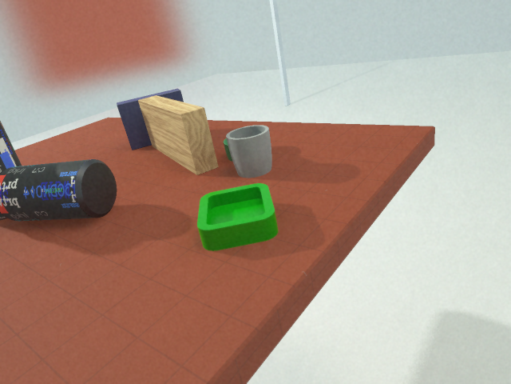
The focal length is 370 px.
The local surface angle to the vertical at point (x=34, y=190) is 28°.
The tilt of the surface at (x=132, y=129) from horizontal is 90°.
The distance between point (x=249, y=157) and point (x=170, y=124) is 142 millimeters.
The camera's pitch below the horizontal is 25°.
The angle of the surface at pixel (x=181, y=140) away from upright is 0°.
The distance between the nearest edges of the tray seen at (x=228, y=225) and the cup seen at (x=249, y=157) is 64 millimeters.
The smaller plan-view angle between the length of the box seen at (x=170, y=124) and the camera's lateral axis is 59°.
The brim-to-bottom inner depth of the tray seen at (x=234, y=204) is 13 millimeters.
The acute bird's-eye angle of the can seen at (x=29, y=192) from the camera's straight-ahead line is 72°.
